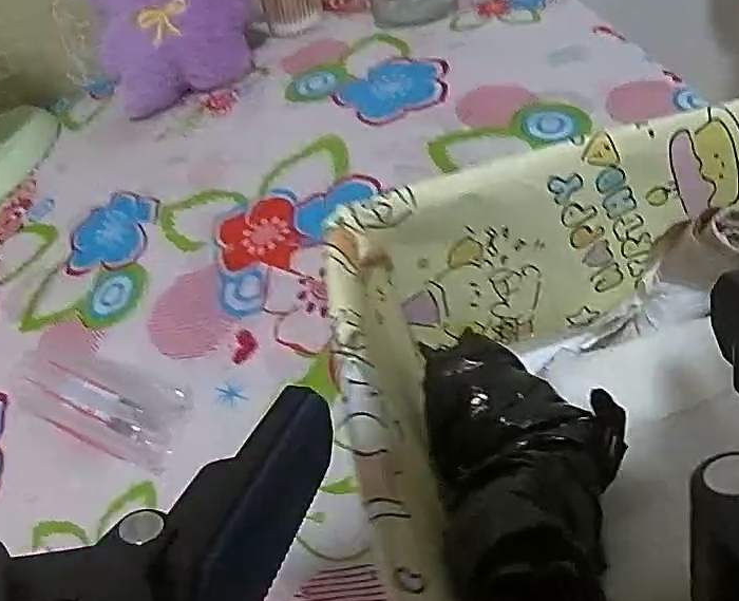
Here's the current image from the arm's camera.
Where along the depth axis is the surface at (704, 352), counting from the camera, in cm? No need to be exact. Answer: That's 17 cm.
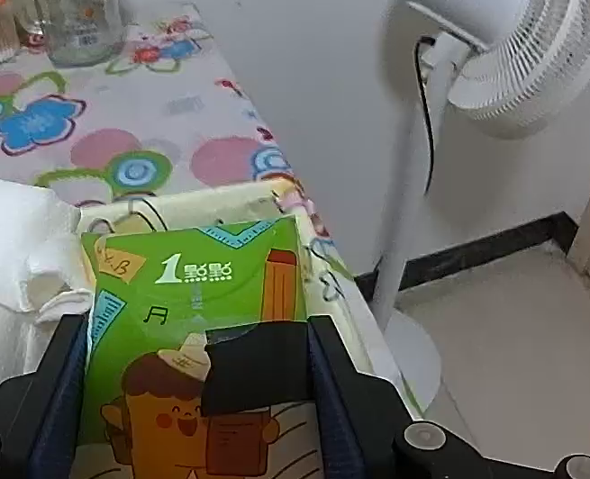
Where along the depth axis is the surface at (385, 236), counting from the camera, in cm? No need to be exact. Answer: That's 106 cm.
